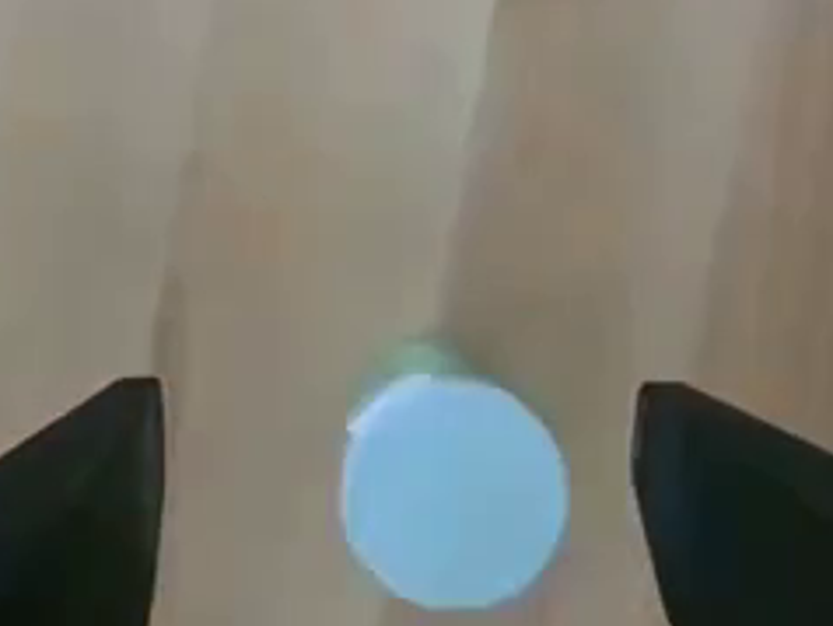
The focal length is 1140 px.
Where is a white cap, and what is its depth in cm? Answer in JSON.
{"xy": [449, 491], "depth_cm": 13.1}
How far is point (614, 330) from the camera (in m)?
0.19
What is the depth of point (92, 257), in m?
0.19
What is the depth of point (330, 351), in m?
0.19
